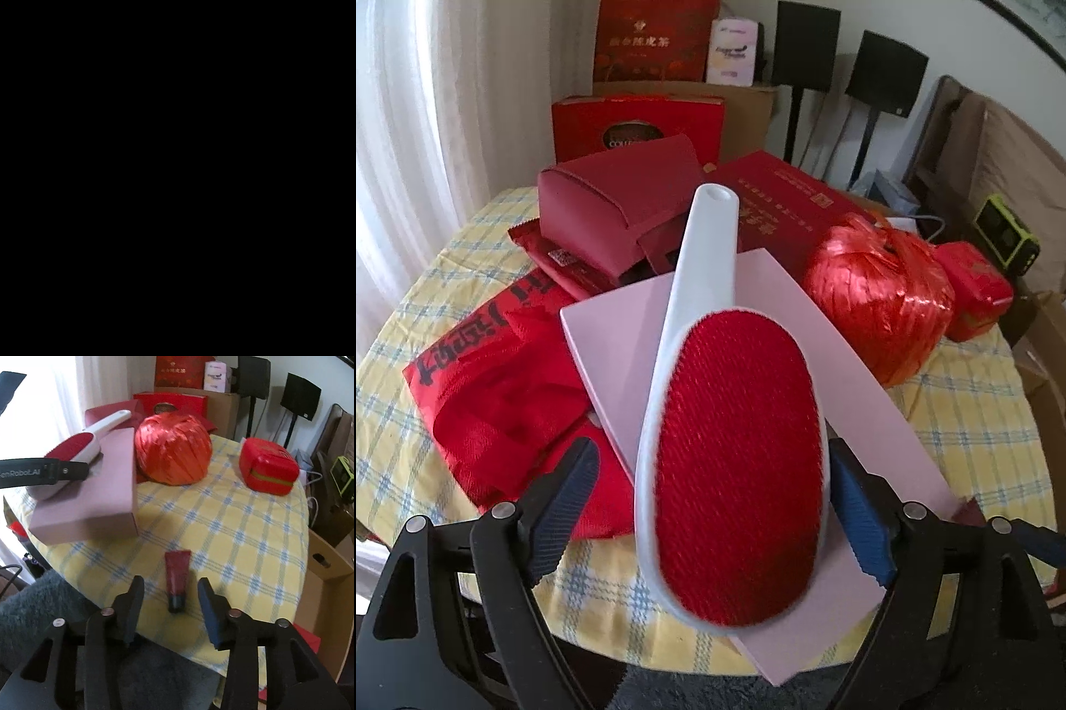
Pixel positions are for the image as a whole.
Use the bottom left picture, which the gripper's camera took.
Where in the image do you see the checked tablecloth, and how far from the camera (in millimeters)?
[243, 524], 171 millimeters

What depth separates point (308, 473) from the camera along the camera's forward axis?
547mm

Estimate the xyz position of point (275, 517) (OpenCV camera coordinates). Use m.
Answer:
(0.124, -0.020, 0.183)

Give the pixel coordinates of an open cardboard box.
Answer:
[327,595]

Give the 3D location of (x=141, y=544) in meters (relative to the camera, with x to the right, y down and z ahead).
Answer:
(-0.033, 0.011, 0.152)

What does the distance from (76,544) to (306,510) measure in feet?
1.056

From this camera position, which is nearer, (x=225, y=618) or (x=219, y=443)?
(x=225, y=618)

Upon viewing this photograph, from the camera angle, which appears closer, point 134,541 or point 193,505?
point 134,541

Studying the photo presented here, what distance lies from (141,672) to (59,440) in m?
0.670

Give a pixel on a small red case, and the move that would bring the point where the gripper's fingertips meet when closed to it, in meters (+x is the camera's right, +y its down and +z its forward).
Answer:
(267,467), offset (0.118, -0.121, 0.049)

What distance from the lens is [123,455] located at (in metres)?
0.155

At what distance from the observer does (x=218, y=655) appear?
0.316ft

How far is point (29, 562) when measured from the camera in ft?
1.767

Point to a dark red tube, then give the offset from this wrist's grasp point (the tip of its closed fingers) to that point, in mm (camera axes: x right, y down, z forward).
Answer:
[177,573], offset (3, -7, -2)

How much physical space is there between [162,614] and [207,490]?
152 millimetres

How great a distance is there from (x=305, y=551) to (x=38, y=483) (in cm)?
27.8

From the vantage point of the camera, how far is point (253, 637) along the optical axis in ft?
0.173

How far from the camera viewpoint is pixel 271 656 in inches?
1.86

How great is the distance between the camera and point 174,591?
0.393 ft

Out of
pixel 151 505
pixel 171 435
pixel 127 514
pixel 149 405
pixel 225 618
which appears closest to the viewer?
pixel 225 618

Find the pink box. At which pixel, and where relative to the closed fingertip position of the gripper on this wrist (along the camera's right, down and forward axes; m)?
(110, 492), offset (-0.053, -0.073, 0.001)

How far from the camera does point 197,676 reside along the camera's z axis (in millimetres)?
122
